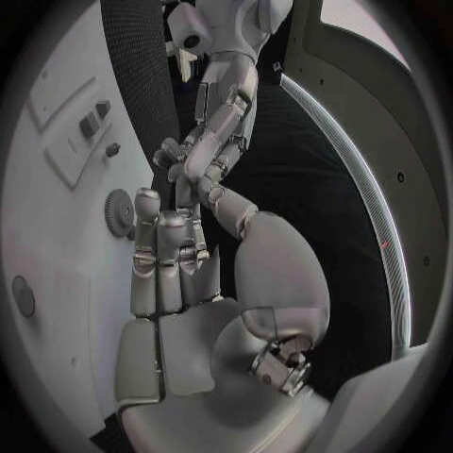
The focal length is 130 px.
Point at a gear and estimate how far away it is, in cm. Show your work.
Pixel: (118, 209)
Edges: (119, 189), (119, 237)
Size in pixels = 237 - 189 = 48 px
Real size ~ 6.0 cm
Depth = focal length * real size / size in pixels = 130 * 6.0 / 48 = 16.2 cm
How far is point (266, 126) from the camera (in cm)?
117.8
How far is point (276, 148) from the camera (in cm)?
101.4
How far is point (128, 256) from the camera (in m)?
0.18
